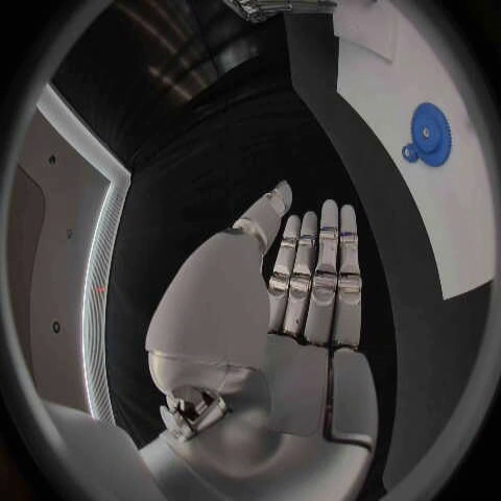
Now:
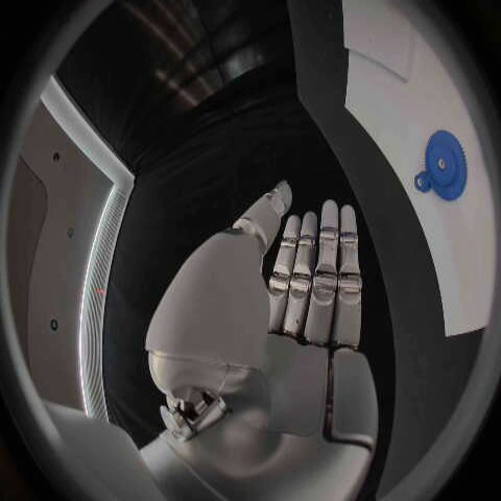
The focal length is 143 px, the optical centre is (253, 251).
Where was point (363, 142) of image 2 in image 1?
[356, 124]
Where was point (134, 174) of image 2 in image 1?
[130, 171]
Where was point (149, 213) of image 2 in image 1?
[148, 209]
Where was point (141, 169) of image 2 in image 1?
[137, 166]
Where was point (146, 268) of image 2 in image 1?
[147, 264]
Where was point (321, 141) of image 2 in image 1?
[317, 128]
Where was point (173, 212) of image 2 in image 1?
[172, 206]
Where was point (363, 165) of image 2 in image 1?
[356, 147]
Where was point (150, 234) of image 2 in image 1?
[150, 229]
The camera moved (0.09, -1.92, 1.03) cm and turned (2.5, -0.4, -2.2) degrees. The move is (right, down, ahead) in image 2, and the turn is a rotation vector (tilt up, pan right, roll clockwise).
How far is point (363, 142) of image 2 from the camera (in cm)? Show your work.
In image 1: (356, 124)
Lens distortion: too large to triangulate
Depth ≈ 22.1 cm
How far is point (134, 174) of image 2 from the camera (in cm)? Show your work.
In image 1: (130, 171)
Lens distortion: too large to triangulate
Depth ≈ 125.3 cm
